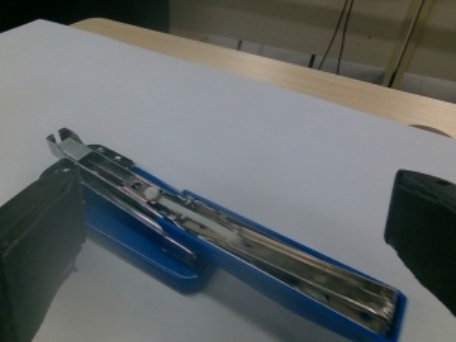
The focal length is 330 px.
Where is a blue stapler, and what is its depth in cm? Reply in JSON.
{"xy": [175, 232], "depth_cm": 16.8}
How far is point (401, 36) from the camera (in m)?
1.177
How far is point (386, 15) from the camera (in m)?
1.161
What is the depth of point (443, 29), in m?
1.105
